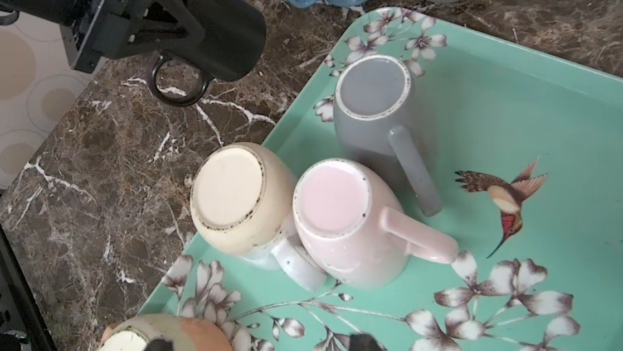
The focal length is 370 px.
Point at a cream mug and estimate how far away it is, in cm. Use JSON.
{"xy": [244, 183], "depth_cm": 29.0}
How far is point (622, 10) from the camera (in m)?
0.32
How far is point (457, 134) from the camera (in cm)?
33.0
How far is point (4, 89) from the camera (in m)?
0.59
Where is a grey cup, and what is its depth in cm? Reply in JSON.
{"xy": [385, 130], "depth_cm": 26.0}
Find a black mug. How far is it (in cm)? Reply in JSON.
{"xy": [222, 53], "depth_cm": 34.2}
